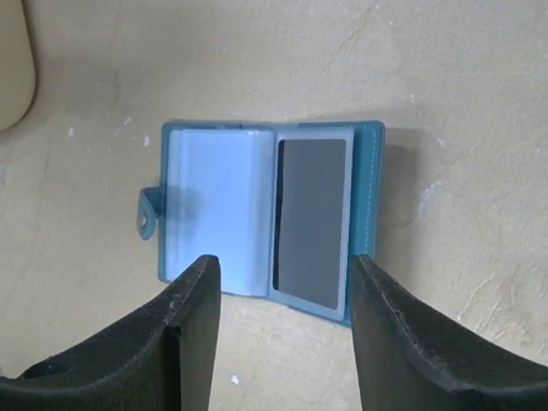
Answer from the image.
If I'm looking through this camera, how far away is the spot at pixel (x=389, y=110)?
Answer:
approx. 11.2 inches
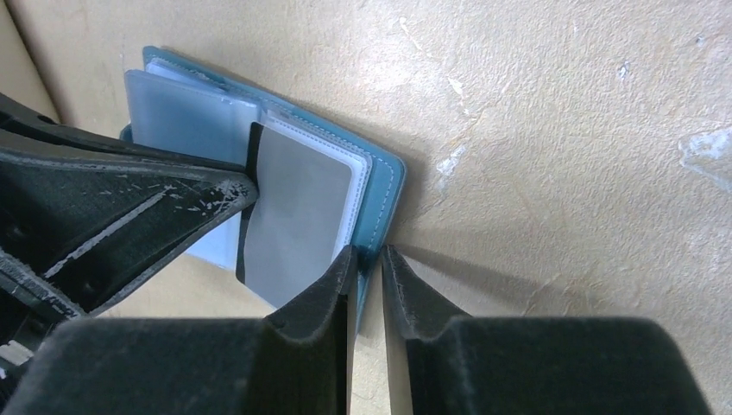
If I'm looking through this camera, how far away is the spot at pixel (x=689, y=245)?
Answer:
approx. 4.0 inches
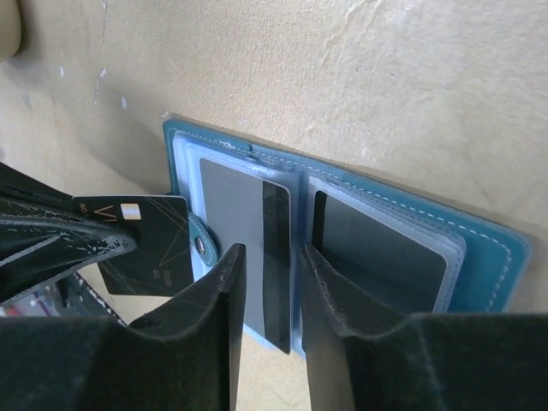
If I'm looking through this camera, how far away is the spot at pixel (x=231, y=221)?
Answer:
approx. 6.7 inches
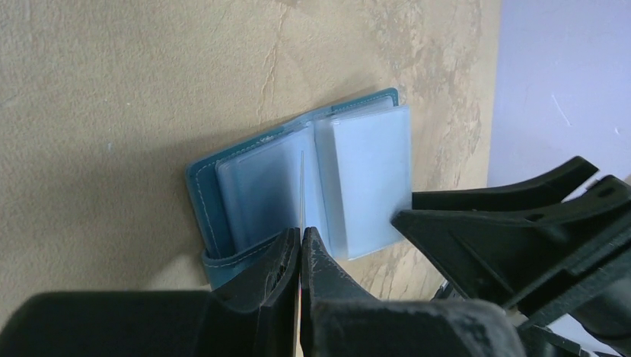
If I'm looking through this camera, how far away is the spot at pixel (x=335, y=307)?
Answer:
approx. 1.3 inches
